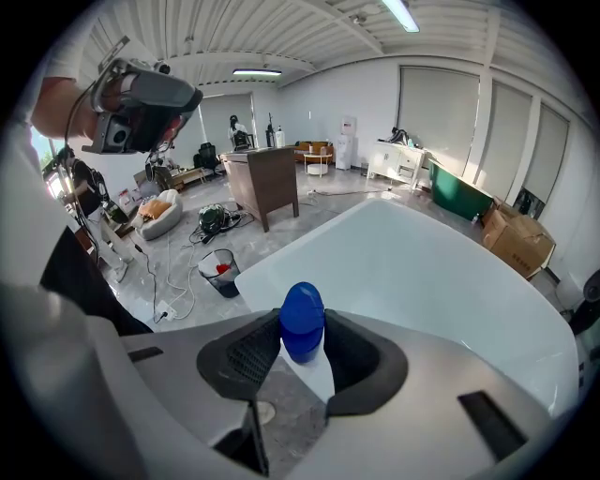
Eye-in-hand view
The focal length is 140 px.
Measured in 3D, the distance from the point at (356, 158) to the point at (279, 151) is 3.14 m.
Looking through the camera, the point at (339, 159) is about 3.47 m away.
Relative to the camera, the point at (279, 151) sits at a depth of 1.14 m.
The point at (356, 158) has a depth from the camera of 3.39 m.
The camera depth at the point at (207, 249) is 1.30 m.
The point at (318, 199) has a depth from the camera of 2.10 m.
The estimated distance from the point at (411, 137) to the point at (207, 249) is 4.12 m.
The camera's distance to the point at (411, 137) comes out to 2.18 m.
